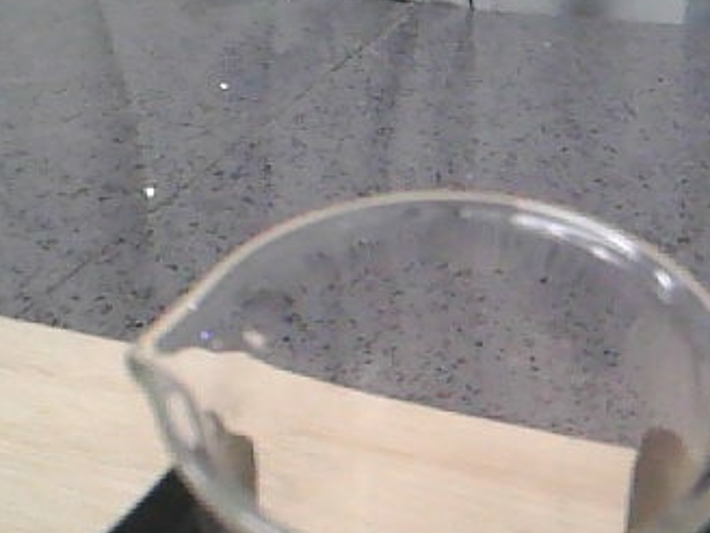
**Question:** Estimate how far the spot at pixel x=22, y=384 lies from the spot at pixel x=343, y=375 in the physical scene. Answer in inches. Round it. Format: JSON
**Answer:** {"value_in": 6}

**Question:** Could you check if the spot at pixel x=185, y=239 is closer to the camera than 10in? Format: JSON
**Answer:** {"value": false}

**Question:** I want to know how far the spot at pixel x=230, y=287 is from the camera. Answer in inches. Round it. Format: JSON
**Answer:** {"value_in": 3}

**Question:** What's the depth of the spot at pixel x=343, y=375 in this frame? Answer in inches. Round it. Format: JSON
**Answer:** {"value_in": 4}

